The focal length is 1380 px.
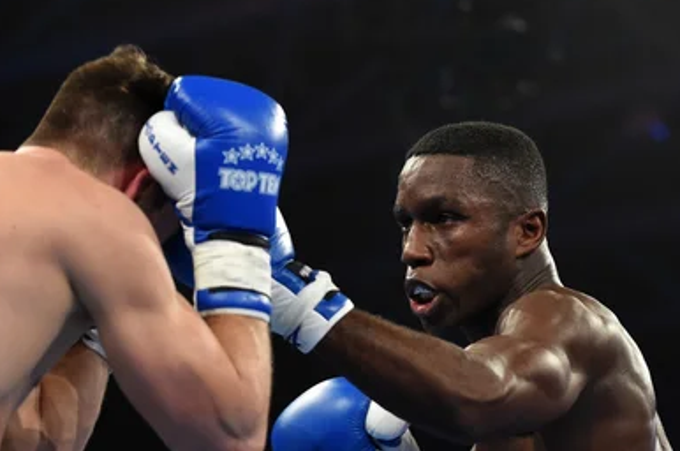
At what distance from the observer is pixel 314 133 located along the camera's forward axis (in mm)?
8572

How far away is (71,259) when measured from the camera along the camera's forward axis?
6.81 feet

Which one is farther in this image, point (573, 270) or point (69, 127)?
point (573, 270)

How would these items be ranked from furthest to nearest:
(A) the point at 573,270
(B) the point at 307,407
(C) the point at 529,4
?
(A) the point at 573,270, (C) the point at 529,4, (B) the point at 307,407

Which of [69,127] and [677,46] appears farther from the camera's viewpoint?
[677,46]

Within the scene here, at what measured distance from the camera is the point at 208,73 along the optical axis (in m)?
8.07

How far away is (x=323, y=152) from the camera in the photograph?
8958mm

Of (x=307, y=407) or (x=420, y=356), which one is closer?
(x=420, y=356)

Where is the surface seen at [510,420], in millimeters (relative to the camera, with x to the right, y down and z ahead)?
(291, 333, 2348)

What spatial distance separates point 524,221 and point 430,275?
0.23 m

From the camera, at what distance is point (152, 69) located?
2485mm

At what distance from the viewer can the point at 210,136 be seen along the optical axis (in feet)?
7.45

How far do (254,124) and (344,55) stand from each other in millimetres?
5701

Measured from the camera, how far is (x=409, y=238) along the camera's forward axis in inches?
111

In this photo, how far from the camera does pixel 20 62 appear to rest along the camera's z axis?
7713 mm

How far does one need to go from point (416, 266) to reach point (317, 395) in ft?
1.63

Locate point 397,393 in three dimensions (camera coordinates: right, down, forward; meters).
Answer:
(0.10, 0.28, 2.29)

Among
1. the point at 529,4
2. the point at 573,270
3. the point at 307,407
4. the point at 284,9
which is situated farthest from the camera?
the point at 573,270

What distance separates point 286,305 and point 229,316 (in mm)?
161

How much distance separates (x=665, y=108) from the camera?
27.8 feet

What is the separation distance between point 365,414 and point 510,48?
3.75 metres

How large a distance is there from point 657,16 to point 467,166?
5378mm

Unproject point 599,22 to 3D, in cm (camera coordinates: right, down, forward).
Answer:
(147, -115, 781)
